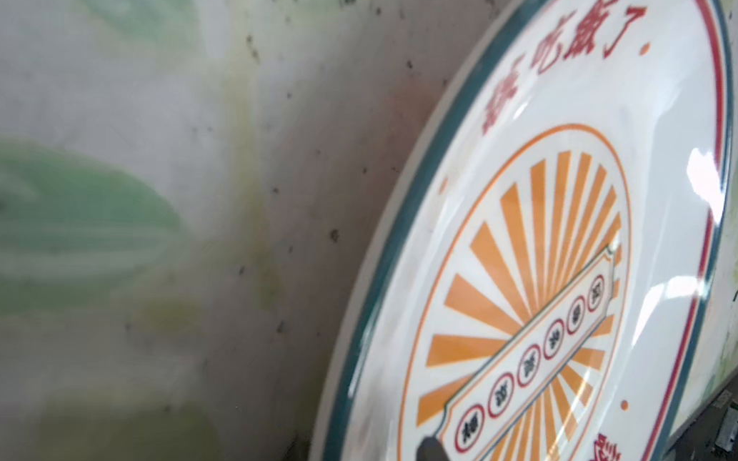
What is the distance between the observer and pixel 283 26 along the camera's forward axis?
0.075 metres

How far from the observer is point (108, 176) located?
6.4cm

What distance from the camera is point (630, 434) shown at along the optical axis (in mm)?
201

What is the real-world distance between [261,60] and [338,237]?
34mm

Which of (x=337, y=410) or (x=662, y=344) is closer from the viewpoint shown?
(x=337, y=410)

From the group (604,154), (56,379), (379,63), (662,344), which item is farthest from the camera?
(662,344)

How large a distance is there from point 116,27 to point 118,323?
0.124ft

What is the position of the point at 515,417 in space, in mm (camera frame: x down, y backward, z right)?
(51, -144, 43)

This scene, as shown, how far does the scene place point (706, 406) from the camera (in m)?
0.385

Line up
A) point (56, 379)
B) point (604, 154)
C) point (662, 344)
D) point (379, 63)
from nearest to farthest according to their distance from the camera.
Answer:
point (56, 379)
point (379, 63)
point (604, 154)
point (662, 344)

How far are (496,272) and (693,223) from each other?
123mm

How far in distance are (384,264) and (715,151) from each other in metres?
0.172

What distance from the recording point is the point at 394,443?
0.102 meters

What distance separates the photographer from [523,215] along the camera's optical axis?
122 millimetres

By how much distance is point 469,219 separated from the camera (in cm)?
10.7

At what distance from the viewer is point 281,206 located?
3.24 inches

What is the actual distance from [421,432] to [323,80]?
0.247 feet

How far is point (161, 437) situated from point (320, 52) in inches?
2.50

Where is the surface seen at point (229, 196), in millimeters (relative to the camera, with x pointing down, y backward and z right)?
(-5, -76, -22)

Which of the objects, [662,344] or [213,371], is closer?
[213,371]

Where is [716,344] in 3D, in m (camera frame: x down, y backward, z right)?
(0.079, -0.366, 0.260)

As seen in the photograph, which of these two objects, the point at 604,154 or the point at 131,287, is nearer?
the point at 131,287

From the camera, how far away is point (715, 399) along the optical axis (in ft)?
1.311
